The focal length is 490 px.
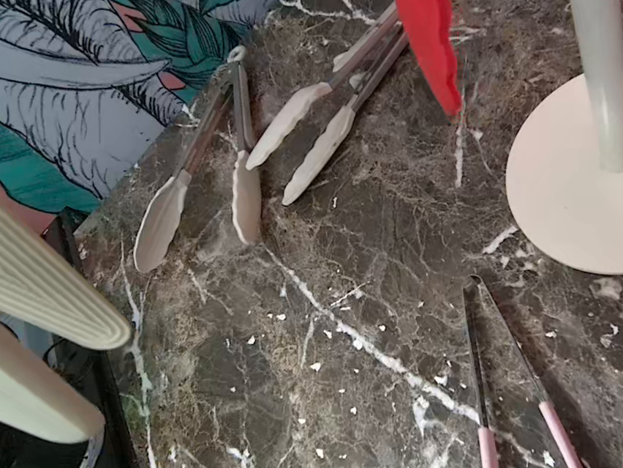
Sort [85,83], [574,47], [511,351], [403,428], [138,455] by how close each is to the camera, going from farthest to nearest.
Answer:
1. [85,83]
2. [138,455]
3. [574,47]
4. [403,428]
5. [511,351]

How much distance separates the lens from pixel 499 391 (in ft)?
0.88

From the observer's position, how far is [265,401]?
36.9 cm

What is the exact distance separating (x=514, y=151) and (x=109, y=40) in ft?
1.56

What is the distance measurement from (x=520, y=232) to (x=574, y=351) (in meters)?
0.08

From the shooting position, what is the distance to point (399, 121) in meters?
0.40

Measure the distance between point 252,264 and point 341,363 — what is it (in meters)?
0.13

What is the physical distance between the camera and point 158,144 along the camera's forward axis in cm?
61.2

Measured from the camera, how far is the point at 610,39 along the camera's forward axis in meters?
0.20

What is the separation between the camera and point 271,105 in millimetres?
517

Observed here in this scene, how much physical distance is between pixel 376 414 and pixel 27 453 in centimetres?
27.5

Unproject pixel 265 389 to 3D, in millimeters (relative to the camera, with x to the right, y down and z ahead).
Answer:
(-31, 107, 373)

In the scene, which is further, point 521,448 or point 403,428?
point 403,428

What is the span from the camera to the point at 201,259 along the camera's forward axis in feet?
1.58

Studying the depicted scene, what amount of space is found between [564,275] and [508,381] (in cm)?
6.7

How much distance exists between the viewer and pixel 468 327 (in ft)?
0.96

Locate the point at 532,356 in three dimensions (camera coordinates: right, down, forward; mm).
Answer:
(128, 66, 263)

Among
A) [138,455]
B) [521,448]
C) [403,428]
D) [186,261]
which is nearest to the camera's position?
[521,448]

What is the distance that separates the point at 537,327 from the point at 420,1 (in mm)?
200

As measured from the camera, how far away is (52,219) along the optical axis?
0.69 meters

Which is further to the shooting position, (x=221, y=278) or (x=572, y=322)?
(x=221, y=278)

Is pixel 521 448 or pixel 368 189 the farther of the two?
pixel 368 189

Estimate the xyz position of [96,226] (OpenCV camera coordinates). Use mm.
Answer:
(-237, -6, 620)
